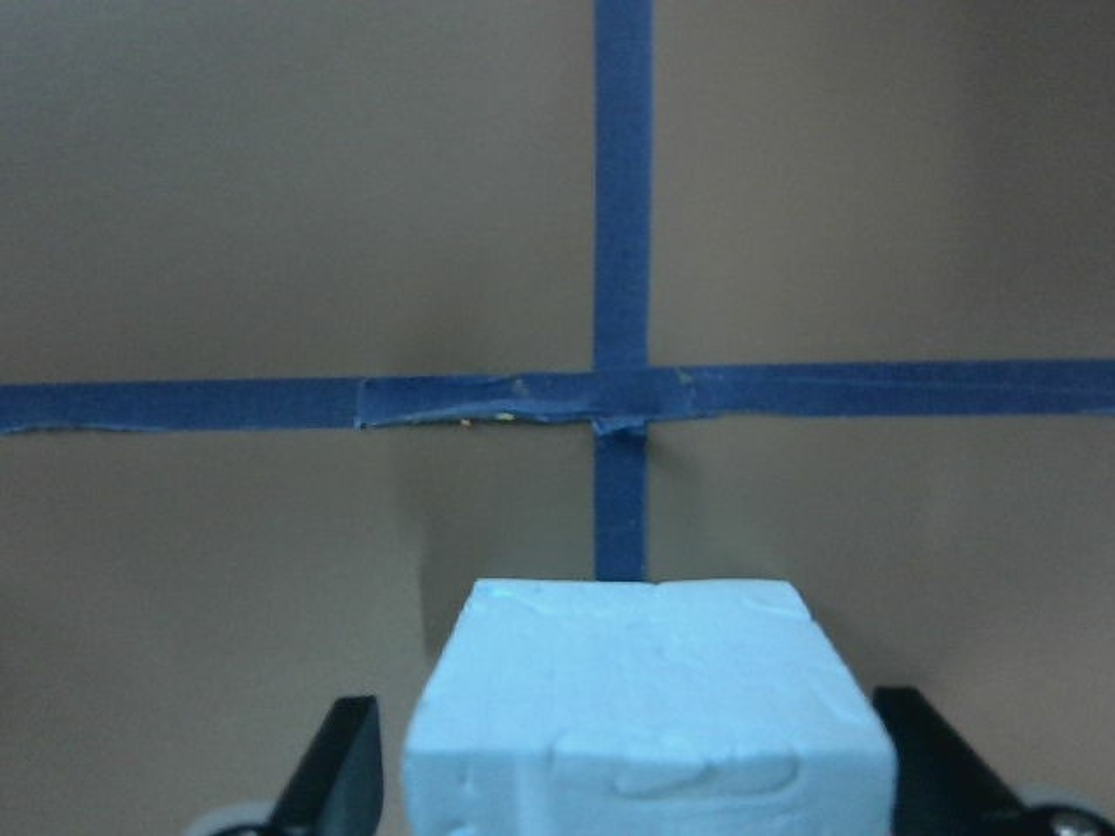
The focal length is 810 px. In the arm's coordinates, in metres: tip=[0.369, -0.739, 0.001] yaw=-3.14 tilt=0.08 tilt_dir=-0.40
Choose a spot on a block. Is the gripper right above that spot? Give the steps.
Block: pixel (690, 706)
Going straight down, the gripper lands at: (620, 709)
Offset right in the picture ≈ 0.010 m
Offset up in the picture ≈ 0.024 m
Picture right, in the arm's axes = (cos(yaw), sin(yaw)) = (cos(-3.14), sin(-3.14)) = (-1.000, -0.002)
Picture up, in the arm's axes = (-sin(yaw), cos(yaw)) = (0.002, -1.000)
Move = offset right × picture right + offset up × picture up = 0.010 × (-1.000, -0.002) + 0.024 × (0.002, -1.000) = (-0.010, -0.024) m
Target = tip + move = (0.369, -0.739) + (-0.010, -0.024) = (0.359, -0.763) m
Distance to move = √((-0.010)² + (-0.024)²) = 0.026 m
Lined up (within 0.02 m)? 0.026 ≥ 0.02, so no
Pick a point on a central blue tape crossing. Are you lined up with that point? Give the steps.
Central blue tape crossing: pixel (624, 100)
Going straight down, the gripper lands at: (620, 709)
Offset right in the picture ≈ 0.002 m
Offset up in the picture ≈ 0.115 m
Picture right, in the arm's axes = (cos(yaw), sin(yaw)) = (cos(-3.14), sin(-3.14)) = (-1.000, -0.002)
Picture up, in the arm's axes = (-sin(yaw), cos(yaw)) = (0.002, -1.000)
Move = offset right × picture right + offset up × picture up = 0.002 × (-1.000, -0.002) + 0.115 × (0.002, -1.000) = (-0.002, -0.115) m
Target = tip + move = (0.369, -0.739) + (-0.002, -0.115) = (0.367, -0.854) m
Distance to move = √((-0.002)² + (-0.115)²) = 0.115 m
Lined up (within 0.02 m)? 0.115 ≥ 0.02, so no
